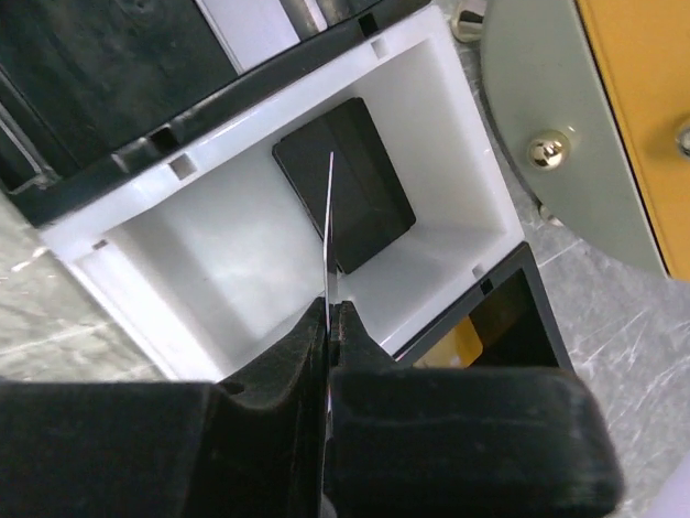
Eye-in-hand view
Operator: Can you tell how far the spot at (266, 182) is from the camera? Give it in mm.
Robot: 234
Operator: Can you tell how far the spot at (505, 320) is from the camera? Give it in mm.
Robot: 275
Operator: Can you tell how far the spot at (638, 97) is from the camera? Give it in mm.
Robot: 195
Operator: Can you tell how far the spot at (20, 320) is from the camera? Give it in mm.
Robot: 198
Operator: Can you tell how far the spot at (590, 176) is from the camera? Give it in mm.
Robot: 247
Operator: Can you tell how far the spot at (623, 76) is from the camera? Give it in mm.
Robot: 193
